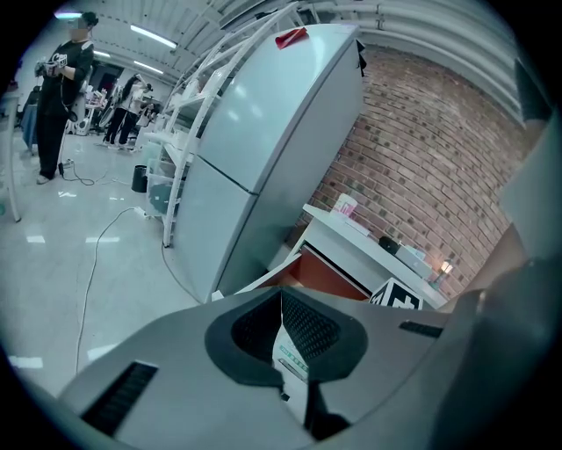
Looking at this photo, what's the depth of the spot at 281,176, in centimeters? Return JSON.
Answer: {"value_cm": 46.6}
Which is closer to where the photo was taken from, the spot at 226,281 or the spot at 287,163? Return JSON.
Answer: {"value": "spot at 287,163"}
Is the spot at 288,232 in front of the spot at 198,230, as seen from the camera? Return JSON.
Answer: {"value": false}
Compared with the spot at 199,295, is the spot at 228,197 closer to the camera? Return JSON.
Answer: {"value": true}
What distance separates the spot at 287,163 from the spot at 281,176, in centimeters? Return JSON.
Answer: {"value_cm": 5.2}
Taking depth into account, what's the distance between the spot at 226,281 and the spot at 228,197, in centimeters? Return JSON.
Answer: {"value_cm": 42.9}
